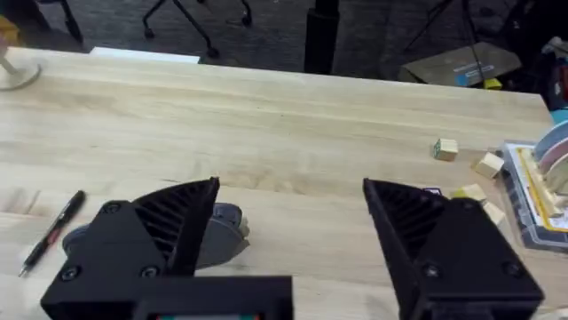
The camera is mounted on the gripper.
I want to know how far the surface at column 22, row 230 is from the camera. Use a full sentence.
From the viewpoint of this photo, the surface at column 22, row 230 is 51.3 centimetres away.

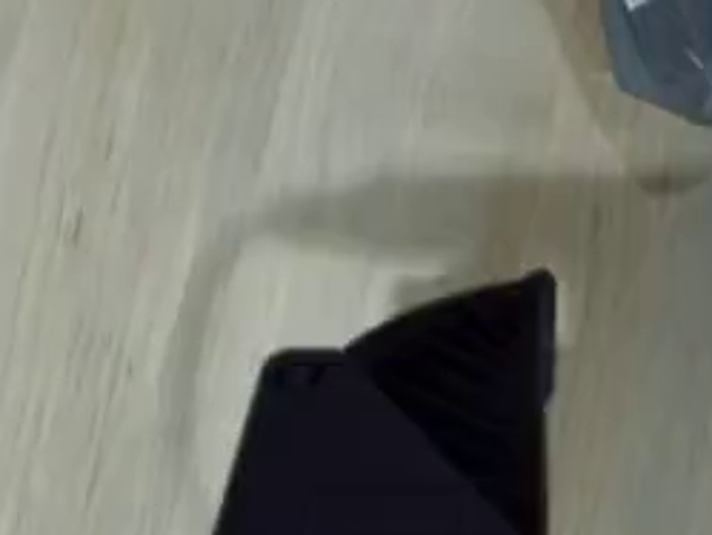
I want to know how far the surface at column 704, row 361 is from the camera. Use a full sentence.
From the viewpoint of this photo, the surface at column 704, row 361 is 33.9 centimetres away.

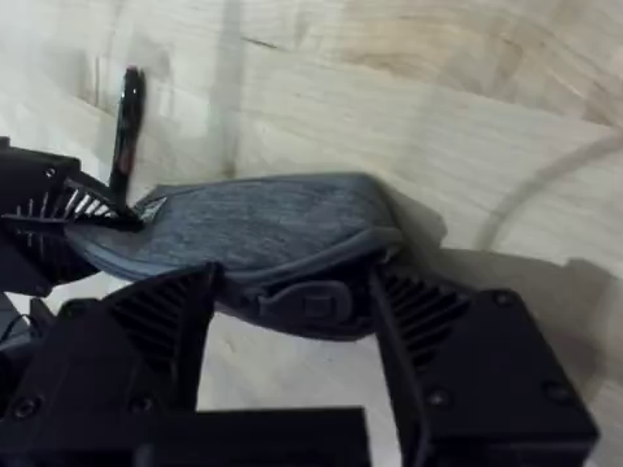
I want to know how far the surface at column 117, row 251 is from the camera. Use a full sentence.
From the viewpoint of this photo, the surface at column 117, row 251 is 24.9 centimetres away.

